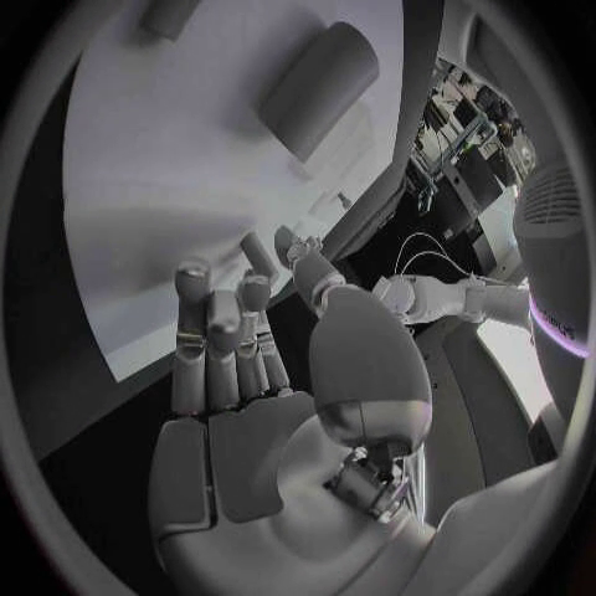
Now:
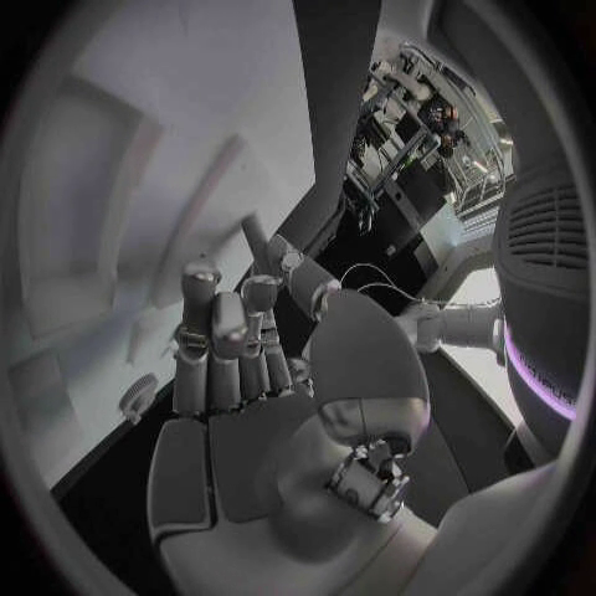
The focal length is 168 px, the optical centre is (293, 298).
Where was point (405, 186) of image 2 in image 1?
[463, 171]
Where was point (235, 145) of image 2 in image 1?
[371, 140]
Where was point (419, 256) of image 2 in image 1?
[477, 249]
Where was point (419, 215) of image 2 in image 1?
[476, 202]
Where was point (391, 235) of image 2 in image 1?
[449, 219]
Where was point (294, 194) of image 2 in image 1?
[380, 168]
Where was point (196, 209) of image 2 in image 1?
[350, 164]
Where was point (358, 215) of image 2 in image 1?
[417, 196]
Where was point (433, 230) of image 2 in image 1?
[493, 223]
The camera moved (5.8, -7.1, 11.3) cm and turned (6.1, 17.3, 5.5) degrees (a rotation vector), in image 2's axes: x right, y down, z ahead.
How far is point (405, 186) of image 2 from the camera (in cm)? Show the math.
Match in image 1: (463, 171)
Lens distortion: too large to triangulate
Estimated depth ≈ 86.7 cm
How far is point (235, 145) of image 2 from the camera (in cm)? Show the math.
Match in image 1: (371, 140)
Lens distortion: too large to triangulate
Estimated depth ≈ 7.3 cm
